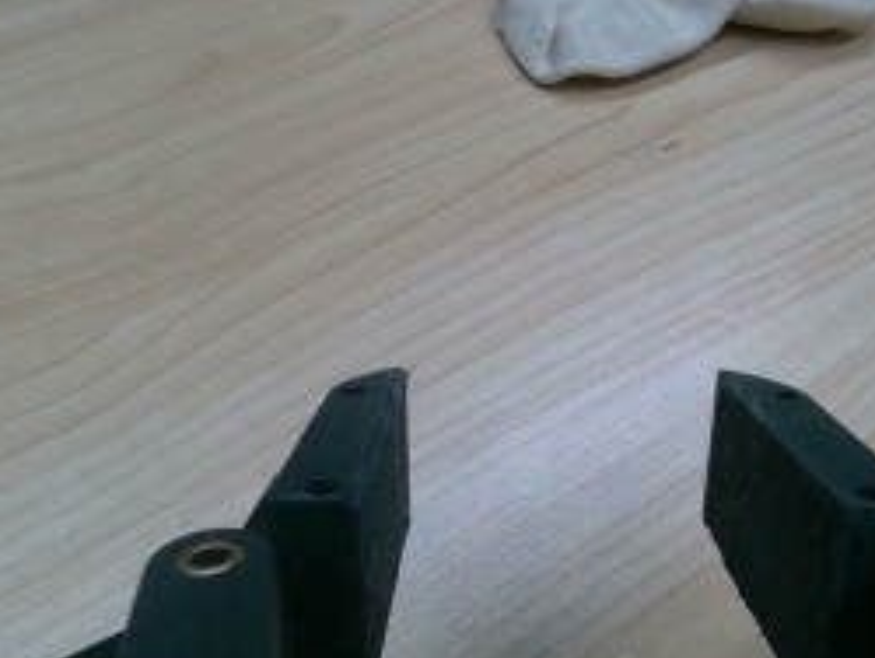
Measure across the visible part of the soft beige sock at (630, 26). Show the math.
Physical size ≈ 11.4 cm
Edges: (498, 26), (859, 26)
Size in pixels = 859 - 498 = 361 px
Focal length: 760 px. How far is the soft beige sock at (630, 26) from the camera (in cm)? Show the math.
Depth = focal length * physical size / size in pixels = 760 * 11.4 / 361 = 24.0 cm
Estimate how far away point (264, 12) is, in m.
0.257
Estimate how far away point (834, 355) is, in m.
0.172
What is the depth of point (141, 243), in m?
0.193
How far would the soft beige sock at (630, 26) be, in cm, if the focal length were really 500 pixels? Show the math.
Depth = focal length * physical size / size in pixels = 500 * 11.4 / 361 = 15.8 cm
